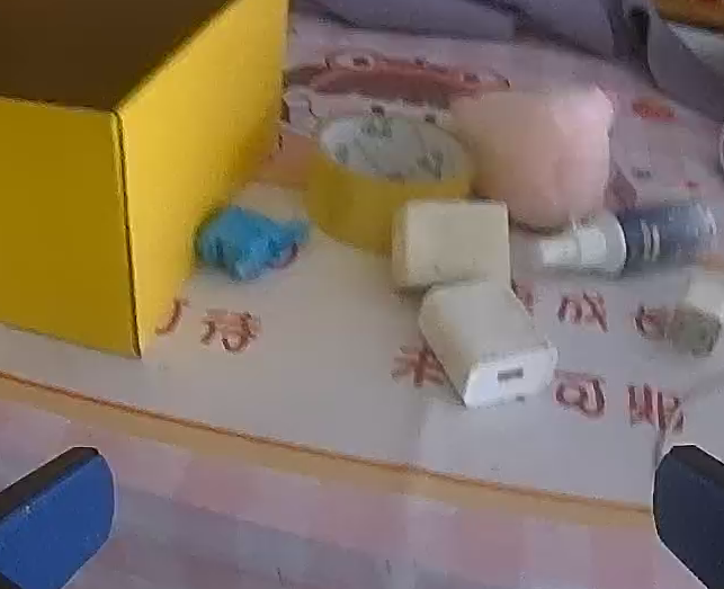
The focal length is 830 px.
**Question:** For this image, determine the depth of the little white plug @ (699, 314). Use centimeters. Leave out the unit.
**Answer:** 38.4

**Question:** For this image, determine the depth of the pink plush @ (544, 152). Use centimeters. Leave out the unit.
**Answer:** 42.7

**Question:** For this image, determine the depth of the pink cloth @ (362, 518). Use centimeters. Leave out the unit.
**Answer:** 30.5

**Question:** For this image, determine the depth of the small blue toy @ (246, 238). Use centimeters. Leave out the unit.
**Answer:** 40.1

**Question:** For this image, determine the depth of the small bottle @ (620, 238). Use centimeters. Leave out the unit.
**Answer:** 42.1

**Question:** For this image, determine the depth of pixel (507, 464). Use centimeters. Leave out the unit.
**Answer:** 33.2

